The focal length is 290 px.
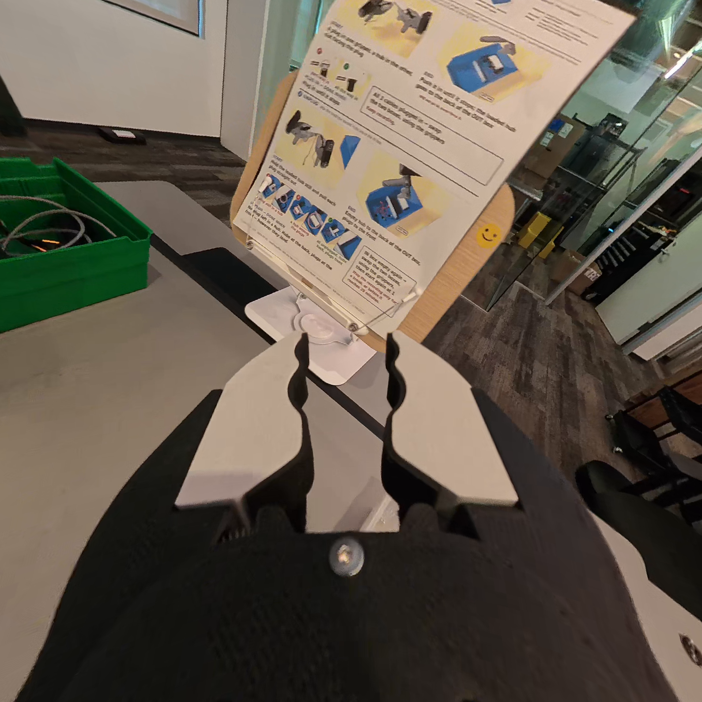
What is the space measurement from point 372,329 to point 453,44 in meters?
0.317

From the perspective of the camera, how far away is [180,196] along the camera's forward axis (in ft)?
2.278

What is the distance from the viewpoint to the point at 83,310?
0.407 metres

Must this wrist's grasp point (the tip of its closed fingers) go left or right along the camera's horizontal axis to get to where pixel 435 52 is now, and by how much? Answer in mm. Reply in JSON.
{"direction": "right", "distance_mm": 92}

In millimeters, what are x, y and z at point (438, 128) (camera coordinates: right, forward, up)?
(95, 318, 240)

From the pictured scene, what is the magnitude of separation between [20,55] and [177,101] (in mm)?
992

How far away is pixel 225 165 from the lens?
2.771m

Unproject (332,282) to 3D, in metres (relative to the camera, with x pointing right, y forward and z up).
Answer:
(-0.024, 0.391, 0.090)

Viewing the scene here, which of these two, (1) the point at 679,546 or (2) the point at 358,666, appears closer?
(2) the point at 358,666

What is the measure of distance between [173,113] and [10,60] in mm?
1015

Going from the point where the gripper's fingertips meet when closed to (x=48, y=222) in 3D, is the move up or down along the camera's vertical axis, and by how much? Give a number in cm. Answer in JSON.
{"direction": "up", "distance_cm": 19.0}

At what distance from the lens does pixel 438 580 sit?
0.047 metres

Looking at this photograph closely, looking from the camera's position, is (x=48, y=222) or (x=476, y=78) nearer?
(x=476, y=78)

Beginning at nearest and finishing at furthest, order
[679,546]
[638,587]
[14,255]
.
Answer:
[14,255] < [638,587] < [679,546]

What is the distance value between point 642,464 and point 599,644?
8.771ft

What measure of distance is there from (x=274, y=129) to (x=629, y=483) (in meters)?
2.289

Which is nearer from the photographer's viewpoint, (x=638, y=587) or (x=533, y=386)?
(x=638, y=587)

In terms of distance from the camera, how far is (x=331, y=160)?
1.197 feet

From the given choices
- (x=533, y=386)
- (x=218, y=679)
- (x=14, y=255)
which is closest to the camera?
(x=218, y=679)

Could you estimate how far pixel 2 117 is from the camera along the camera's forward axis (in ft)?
6.088

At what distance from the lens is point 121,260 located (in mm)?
403

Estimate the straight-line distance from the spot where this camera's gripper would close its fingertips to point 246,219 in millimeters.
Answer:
358

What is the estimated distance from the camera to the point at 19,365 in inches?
13.11

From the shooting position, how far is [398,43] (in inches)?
12.80

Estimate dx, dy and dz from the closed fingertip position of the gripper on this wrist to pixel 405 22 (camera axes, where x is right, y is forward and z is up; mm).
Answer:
(61, 180, 356)

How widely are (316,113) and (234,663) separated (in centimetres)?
46.4

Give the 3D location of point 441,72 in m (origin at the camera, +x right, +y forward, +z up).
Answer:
(0.097, 0.315, 0.297)
